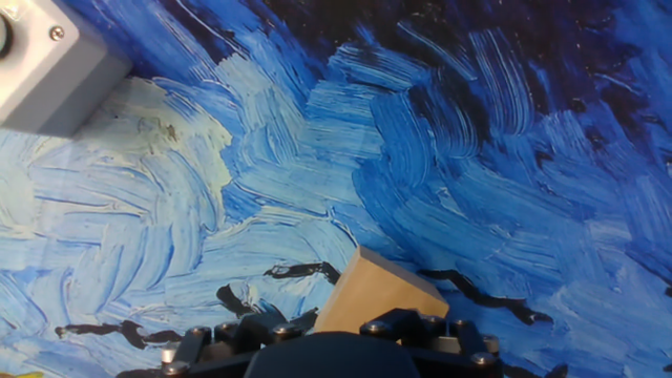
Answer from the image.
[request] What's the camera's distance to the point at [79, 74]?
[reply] About 27.4 centimetres.
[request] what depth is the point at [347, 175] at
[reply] About 32.1 centimetres.
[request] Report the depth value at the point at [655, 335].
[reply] About 32.3 centimetres.
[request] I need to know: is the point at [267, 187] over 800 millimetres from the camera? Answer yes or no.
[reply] No.
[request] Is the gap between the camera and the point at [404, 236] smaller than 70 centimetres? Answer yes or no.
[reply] Yes.
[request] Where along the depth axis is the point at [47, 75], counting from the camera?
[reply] About 25.4 centimetres.
